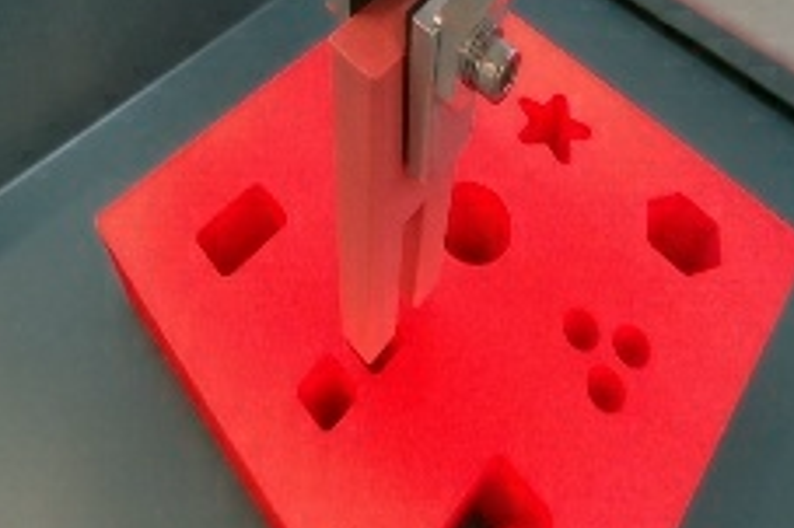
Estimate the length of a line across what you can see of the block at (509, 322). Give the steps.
Real size ≈ 23.3 cm
Edges: (265, 510), (712, 168)
Size in pixels = √((712 − 265)² + (510 − 168)²) = 563 px
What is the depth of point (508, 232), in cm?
24.4
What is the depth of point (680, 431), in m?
0.200
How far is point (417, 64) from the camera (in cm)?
12.0
